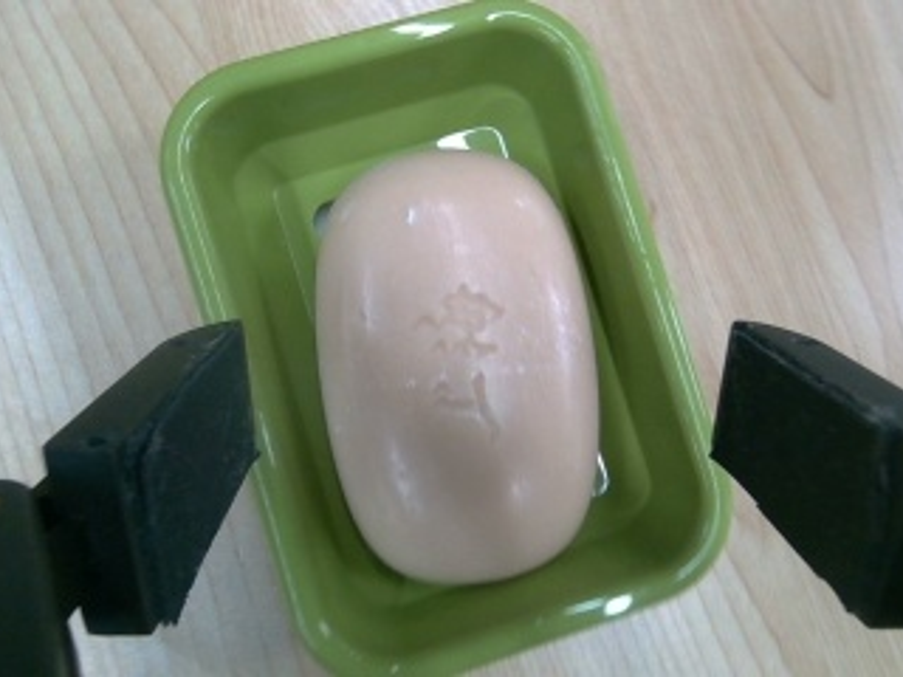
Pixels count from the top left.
**Question:** Hey, how would you shift the green soap dish near column 475, row 77 so it ends up where the pale pink soap bar near column 458, row 362 is? Use the camera's left/right, up/down and forward/back.
**Answer:** left by 0.4 centimeters, down by 6.3 centimeters, back by 2.0 centimeters

**Question:** Is the 2.3 centimeters finger gap too small to fit the pale pink soap bar near column 458, row 362?
**Answer:** yes

